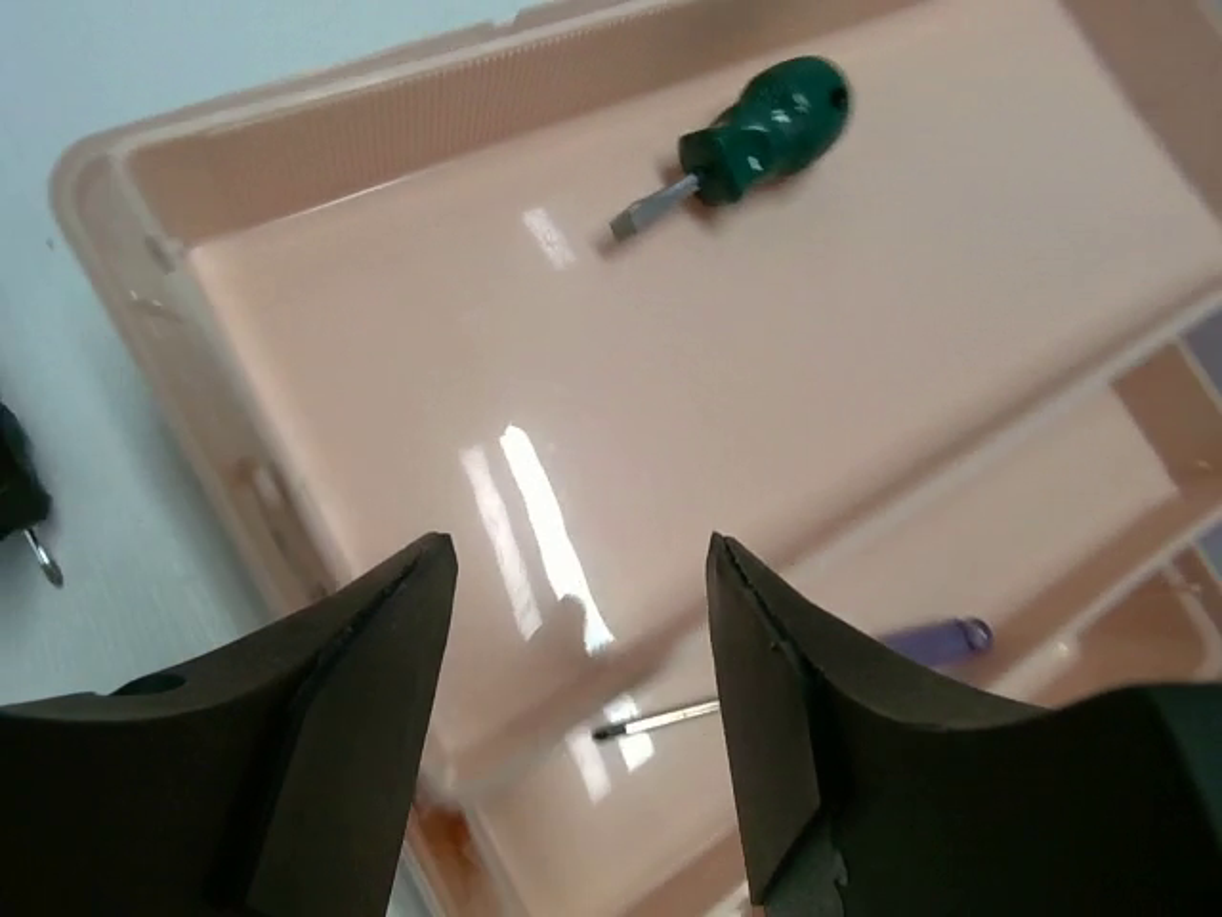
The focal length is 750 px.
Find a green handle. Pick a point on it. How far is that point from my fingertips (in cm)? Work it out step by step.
Where the fingertips would meet: at (579, 553), depth ≈ 14.9 cm
Green handle: at (787, 119), depth ≈ 24.6 cm
Ahead = object depth − fingertip depth = 24.6 − 14.9 = 9.7 cm
Right of the fingertips ≈ 6.5 cm
Down from the fingertips ≈ -13.3 cm
Distance = √(ahead² + right² + down²) = √(9.7² + 6.5² + (-13.3)²) = 17.7 cm
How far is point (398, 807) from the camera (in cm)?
11.3
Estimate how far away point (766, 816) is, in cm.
9.6
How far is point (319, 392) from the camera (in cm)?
20.5
